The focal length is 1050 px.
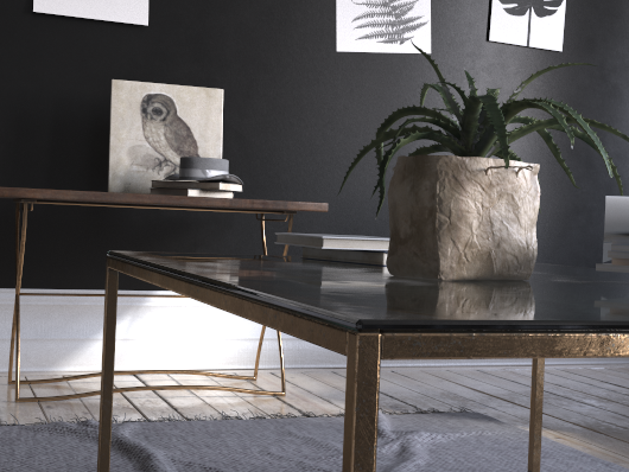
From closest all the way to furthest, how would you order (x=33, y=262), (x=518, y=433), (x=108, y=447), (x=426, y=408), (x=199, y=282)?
(x=199, y=282), (x=108, y=447), (x=518, y=433), (x=426, y=408), (x=33, y=262)

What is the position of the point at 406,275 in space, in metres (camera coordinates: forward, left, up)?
(1.66, -0.15, -0.06)

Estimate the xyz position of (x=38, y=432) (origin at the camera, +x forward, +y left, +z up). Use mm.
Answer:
(3063, 789, -562)

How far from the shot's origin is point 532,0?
4.97m

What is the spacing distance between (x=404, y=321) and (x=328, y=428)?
2.39 meters

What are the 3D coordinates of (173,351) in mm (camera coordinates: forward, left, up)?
(4416, 583, -481)

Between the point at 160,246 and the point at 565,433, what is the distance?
189 cm

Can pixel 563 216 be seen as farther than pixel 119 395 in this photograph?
Yes

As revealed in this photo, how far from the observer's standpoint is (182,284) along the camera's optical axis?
5.18 feet

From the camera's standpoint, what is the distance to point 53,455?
9.13ft

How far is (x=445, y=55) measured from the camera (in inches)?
191

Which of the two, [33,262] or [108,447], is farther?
[33,262]

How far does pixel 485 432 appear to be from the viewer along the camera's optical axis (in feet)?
10.8

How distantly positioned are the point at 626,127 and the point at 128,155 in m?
2.54

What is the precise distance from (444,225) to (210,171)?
90.6 inches

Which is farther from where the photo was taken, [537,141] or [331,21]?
[537,141]

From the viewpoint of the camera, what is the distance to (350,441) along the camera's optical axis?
925 millimetres

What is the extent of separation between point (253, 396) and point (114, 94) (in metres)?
1.27

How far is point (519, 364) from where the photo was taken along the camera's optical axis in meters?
4.97

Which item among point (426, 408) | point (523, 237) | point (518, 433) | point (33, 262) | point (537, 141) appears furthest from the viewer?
point (537, 141)

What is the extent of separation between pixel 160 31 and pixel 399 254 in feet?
9.76

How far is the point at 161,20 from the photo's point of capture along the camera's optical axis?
440 centimetres

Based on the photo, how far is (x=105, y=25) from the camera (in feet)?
14.2
